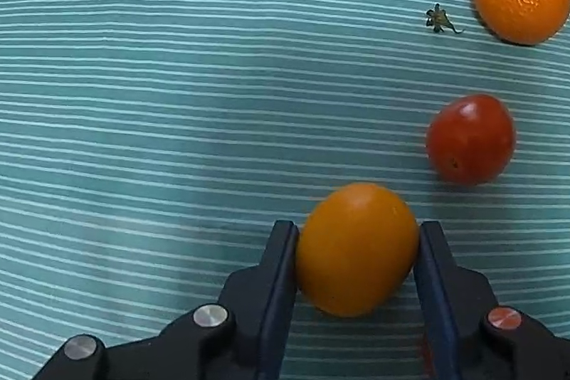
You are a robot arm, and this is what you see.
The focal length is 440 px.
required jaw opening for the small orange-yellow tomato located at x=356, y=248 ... 4 centimeters.
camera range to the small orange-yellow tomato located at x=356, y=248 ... 10 centimeters.
